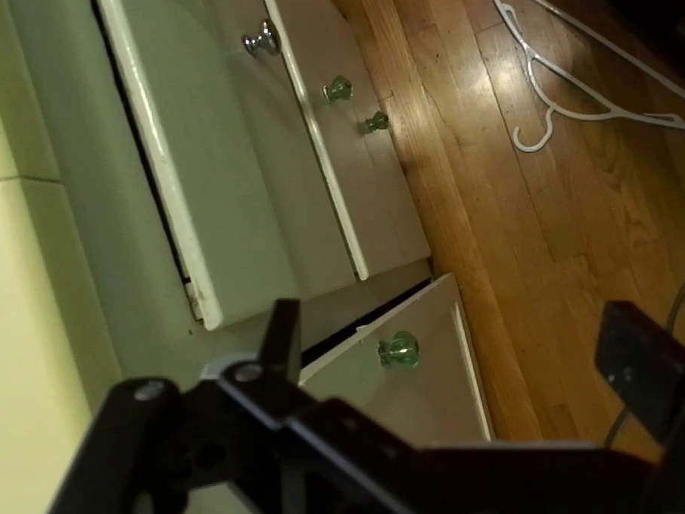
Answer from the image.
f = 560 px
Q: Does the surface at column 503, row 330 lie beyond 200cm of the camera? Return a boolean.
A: False
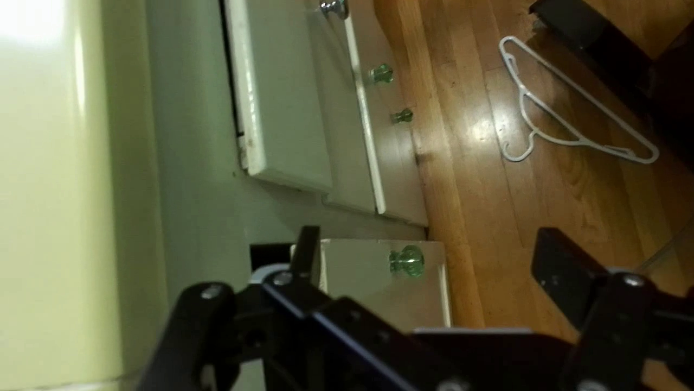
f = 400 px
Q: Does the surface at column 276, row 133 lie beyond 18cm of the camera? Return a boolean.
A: True
